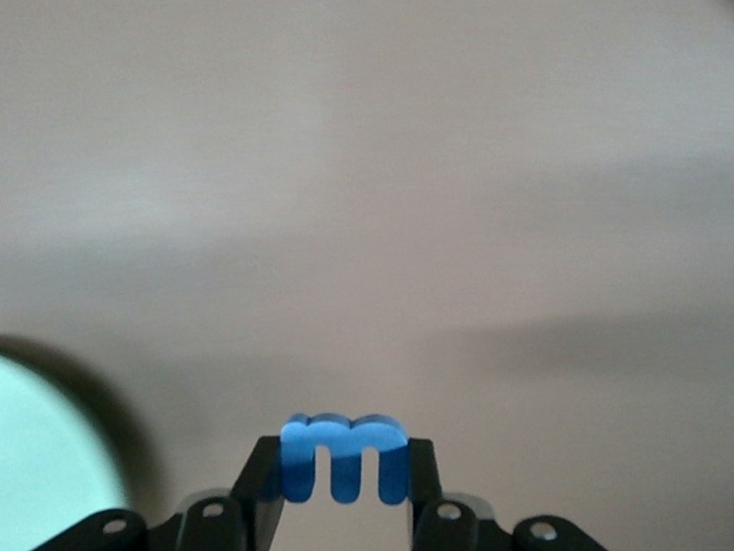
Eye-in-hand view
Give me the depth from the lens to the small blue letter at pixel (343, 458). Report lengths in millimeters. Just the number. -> 148
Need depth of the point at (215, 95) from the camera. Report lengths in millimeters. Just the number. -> 281
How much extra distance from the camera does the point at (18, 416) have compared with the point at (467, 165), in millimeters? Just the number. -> 46
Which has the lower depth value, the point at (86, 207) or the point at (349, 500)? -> point at (349, 500)
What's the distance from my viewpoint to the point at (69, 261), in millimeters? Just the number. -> 305
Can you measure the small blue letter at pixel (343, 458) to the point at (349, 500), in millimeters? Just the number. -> 14
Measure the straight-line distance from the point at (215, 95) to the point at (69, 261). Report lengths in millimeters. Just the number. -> 127
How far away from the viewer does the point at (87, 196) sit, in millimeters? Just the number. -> 298
